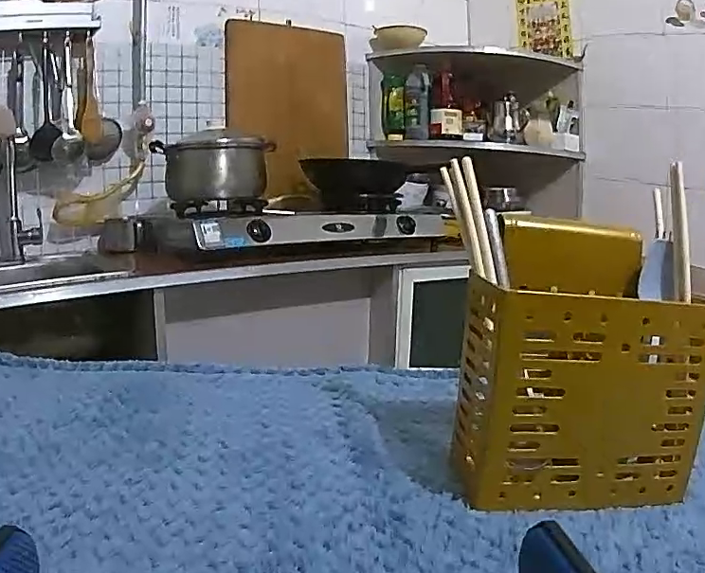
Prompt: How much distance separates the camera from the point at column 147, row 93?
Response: 5.0 feet

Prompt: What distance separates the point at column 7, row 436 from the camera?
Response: 1.2 feet

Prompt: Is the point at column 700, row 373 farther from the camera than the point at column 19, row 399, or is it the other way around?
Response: The point at column 19, row 399

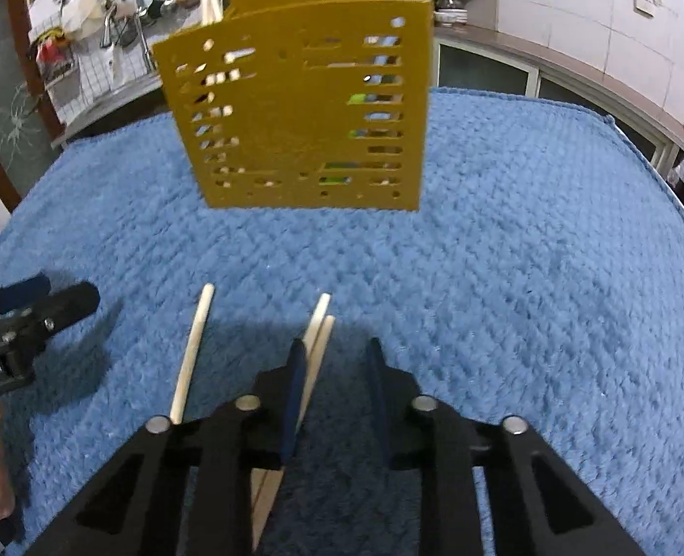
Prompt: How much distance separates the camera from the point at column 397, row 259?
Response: 0.5 feet

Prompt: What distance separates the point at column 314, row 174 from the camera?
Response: 0.6 feet

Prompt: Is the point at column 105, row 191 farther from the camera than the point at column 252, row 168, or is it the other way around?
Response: The point at column 105, row 191

